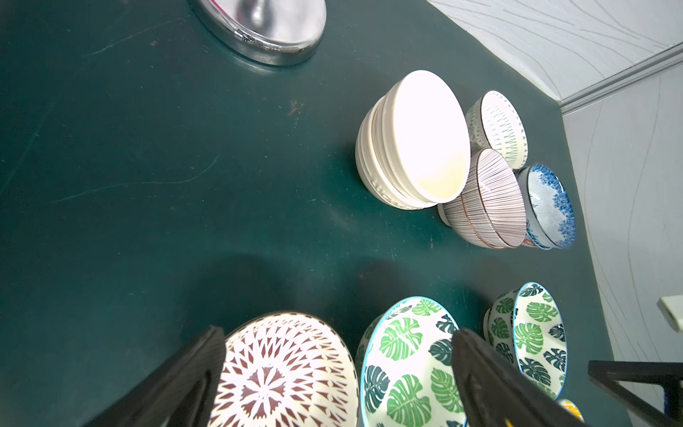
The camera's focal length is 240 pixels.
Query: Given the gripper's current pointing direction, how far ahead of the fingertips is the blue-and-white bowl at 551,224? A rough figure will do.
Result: 25 cm.
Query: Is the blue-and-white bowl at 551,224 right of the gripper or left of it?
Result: Right.
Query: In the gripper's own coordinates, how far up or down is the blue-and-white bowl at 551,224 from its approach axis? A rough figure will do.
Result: 9 cm down.
